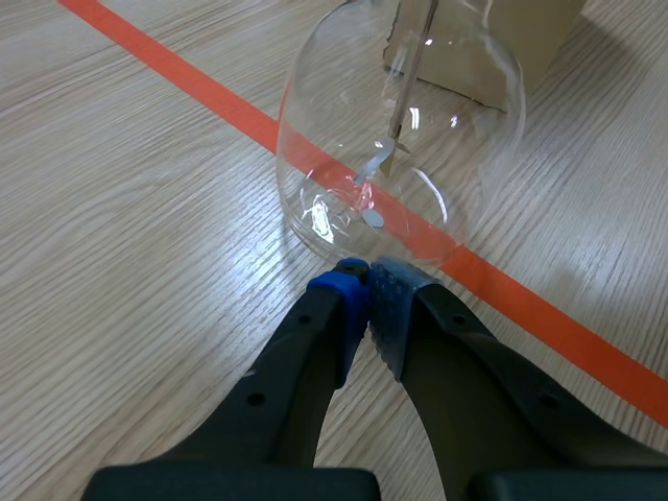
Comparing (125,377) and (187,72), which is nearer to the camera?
(125,377)

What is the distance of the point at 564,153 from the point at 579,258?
7.6 cm

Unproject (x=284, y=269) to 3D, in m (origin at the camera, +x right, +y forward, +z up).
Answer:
(-0.024, 0.183, -0.005)

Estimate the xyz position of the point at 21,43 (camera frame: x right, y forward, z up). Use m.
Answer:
(-0.196, 0.253, 0.134)

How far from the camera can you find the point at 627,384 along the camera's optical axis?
0.555 ft

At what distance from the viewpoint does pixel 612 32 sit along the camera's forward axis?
327mm

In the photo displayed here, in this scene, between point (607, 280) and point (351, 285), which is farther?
point (607, 280)

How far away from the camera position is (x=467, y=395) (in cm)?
8.1

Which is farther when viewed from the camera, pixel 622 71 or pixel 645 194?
pixel 622 71

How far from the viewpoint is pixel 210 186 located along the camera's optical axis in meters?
0.205

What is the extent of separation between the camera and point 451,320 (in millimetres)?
91

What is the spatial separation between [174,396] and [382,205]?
0.121 metres

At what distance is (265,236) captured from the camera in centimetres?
19.2

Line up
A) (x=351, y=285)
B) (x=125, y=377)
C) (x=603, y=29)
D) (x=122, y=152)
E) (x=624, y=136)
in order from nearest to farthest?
(x=351, y=285), (x=125, y=377), (x=122, y=152), (x=624, y=136), (x=603, y=29)

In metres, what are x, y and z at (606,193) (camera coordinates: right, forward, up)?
(0.152, 0.229, 0.037)

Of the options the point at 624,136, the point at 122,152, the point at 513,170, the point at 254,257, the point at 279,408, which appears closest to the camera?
the point at 279,408

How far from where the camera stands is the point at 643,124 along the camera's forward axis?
26.7 centimetres

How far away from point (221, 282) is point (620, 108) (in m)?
0.283

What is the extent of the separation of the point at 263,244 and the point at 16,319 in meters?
0.102

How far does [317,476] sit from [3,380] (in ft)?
0.528

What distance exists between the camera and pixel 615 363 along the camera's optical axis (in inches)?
6.84

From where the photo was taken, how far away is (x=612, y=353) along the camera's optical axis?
176mm

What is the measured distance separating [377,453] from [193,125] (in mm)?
190
